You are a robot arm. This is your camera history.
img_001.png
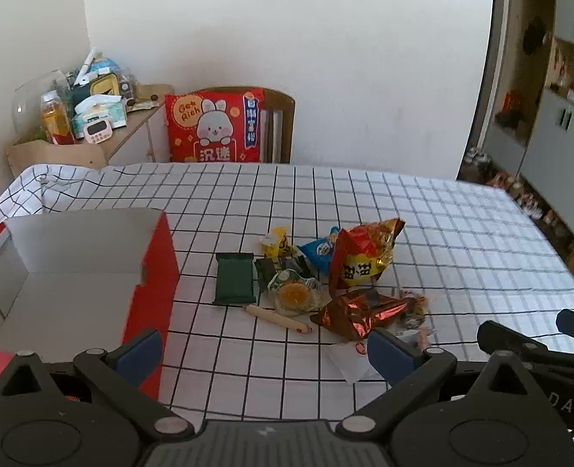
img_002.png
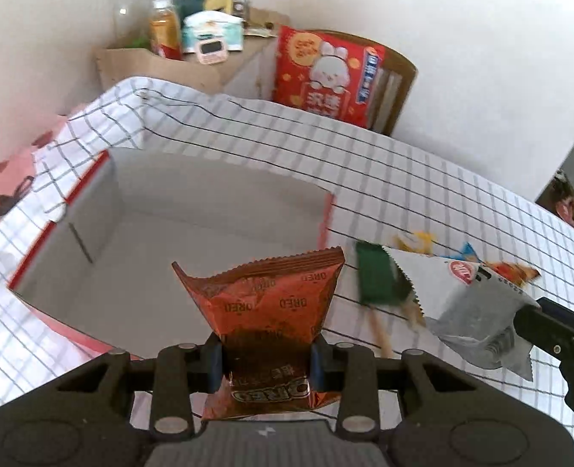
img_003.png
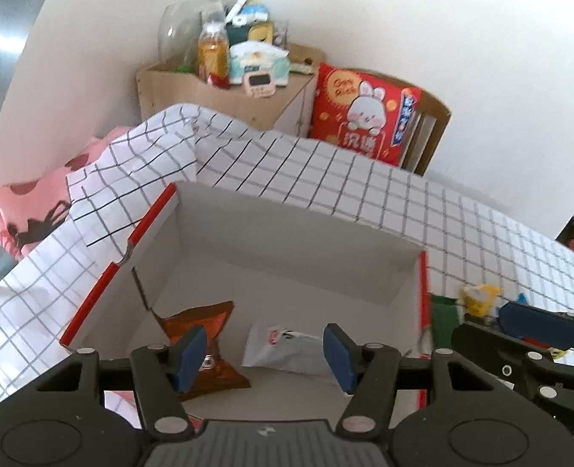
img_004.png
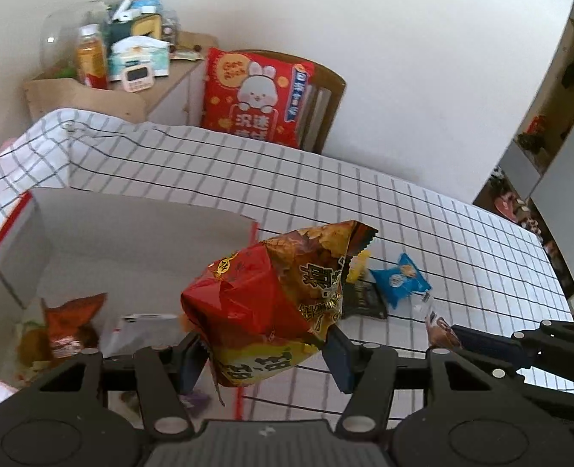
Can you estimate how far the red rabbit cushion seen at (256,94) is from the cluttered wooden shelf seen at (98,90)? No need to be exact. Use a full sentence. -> Measured point to point, the cluttered wooden shelf seen at (98,90) and the red rabbit cushion seen at (256,94) are 545 millimetres apart.
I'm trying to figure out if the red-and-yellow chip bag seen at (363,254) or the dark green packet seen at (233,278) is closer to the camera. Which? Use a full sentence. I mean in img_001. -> From the camera's viewpoint, the closer of the red-and-yellow chip bag seen at (363,254) and the dark green packet seen at (233,278) is the red-and-yellow chip bag.
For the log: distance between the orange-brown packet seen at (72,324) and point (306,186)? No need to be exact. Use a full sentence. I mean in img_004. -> Taking depth into account, the orange-brown packet seen at (72,324) and point (306,186) are 415 millimetres apart.
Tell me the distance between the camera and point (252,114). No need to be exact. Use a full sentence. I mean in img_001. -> The z-distance from the camera to point (252,114) is 1089 millimetres.
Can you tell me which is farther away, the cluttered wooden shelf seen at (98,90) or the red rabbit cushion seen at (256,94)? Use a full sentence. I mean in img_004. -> Ranking the cluttered wooden shelf seen at (98,90) and the red rabbit cushion seen at (256,94) by depth, the farther comes out as the red rabbit cushion.
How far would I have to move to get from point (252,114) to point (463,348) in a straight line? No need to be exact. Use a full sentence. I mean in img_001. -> Point (252,114) and point (463,348) are 1002 millimetres apart.
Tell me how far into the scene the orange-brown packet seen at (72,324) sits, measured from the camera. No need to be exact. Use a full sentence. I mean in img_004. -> The orange-brown packet seen at (72,324) sits 240 millimetres from the camera.
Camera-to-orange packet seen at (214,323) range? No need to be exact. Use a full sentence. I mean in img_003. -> Seen from the camera, the orange packet seen at (214,323) lies at a depth of 270 millimetres.
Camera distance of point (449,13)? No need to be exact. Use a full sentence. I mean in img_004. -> The depth at point (449,13) is 806 millimetres.
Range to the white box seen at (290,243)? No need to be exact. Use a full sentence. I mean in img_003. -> The depth of the white box seen at (290,243) is 346 millimetres.
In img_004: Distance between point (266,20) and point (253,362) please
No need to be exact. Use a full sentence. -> The segment joining point (266,20) and point (253,362) has a length of 1117 millimetres.
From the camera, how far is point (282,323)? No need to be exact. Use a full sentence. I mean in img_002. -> The depth of point (282,323) is 105 millimetres.
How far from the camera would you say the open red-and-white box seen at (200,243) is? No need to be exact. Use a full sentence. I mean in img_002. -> The open red-and-white box seen at (200,243) has a depth from the camera of 388 millimetres.
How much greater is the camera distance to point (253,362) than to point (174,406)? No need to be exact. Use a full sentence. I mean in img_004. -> The difference in camera distance, point (253,362) minus point (174,406), is 59 millimetres.
